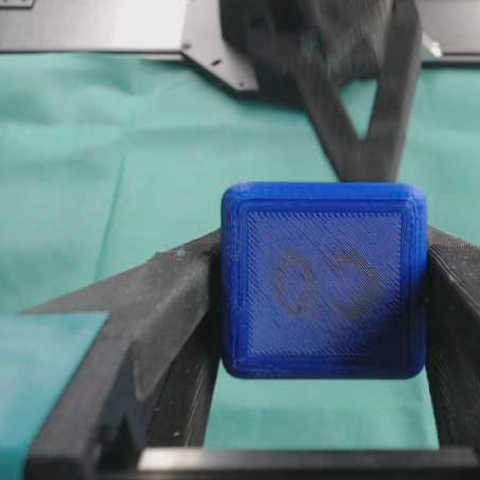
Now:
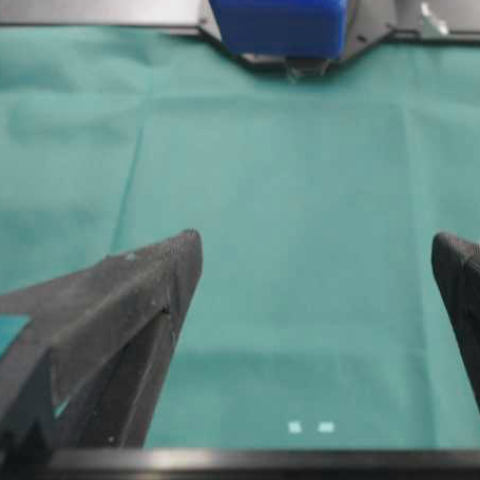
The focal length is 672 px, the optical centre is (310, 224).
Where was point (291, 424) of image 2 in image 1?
out of view
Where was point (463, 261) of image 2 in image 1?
on the gripper
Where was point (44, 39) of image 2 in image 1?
[21, 68]
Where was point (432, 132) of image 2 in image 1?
[424, 161]
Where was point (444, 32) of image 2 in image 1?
[437, 54]
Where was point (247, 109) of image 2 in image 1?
[232, 139]
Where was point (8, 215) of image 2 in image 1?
out of view
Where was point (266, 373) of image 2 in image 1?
[254, 429]
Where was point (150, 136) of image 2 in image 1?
[131, 171]
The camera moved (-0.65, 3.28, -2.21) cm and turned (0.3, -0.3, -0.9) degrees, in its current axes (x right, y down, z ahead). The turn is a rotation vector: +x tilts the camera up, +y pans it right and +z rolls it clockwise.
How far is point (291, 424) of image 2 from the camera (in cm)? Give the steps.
Match in image 1: out of view, so can't triangulate
Estimated depth ≈ 43.6 cm
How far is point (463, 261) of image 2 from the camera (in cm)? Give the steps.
Match in image 1: it moves with the camera, so can't triangulate
Estimated depth ≈ 14.1 cm
